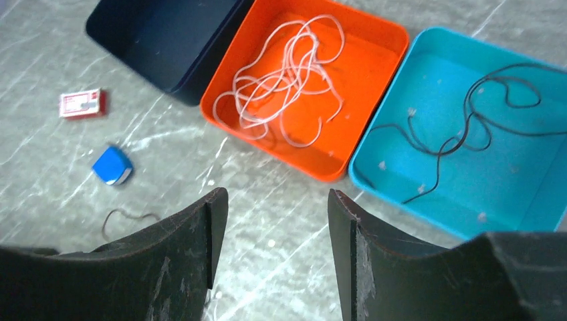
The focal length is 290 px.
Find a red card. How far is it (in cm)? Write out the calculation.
Location: (79, 103)
Opposite edges: (59, 106), (107, 101)
Apparent size = sqrt((107 - 59)^2 + (106 - 101)^2) = 48 px
Real size ≈ 7.5 cm
Depth = focal length * real size / apparent size = 290 * 7.5 / 48 = 45.3 cm
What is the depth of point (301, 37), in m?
0.379
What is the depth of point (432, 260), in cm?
4.4
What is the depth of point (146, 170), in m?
0.408
